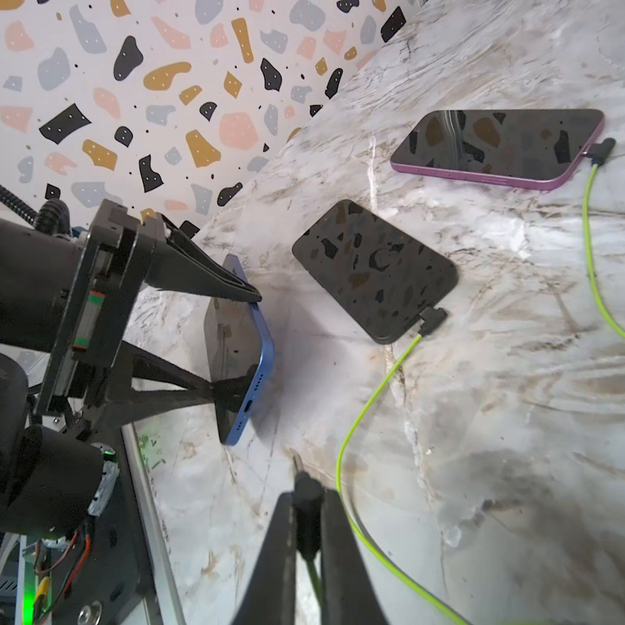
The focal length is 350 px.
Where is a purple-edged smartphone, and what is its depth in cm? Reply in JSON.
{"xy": [526, 146], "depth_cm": 25.5}
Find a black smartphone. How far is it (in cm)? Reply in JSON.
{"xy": [380, 272], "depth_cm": 25.7}
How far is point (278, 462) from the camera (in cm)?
22.0
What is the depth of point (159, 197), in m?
0.516
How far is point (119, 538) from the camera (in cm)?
23.5
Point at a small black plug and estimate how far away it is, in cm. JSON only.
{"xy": [599, 150], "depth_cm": 22.6}
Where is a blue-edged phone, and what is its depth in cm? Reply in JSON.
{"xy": [238, 365], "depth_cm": 22.2}
